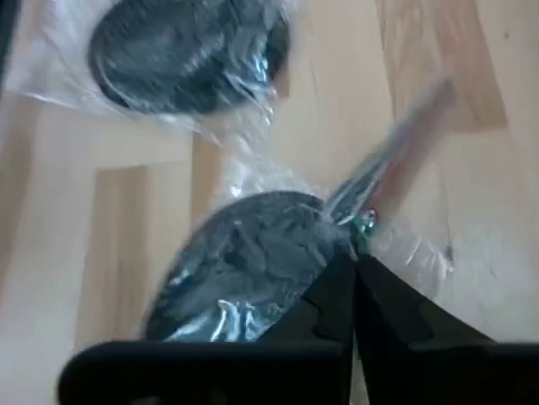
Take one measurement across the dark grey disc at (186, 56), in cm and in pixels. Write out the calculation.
Real span ≈ 9.6 cm
Endpoints: (88, 56), (284, 56)
Span in the image = 284 − 88 = 196 px
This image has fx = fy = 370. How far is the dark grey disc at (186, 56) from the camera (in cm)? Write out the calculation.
Depth = focal length × real span ÷ span in the image = 370 × 9.6 ÷ 196 = 18.1 cm
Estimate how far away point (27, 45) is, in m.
0.18
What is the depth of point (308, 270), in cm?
13.5
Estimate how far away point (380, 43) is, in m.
0.17
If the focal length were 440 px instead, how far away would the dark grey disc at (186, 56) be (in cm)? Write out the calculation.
Depth = focal length × real span ÷ span in the image = 440 × 9.6 ÷ 196 = 21.6 cm
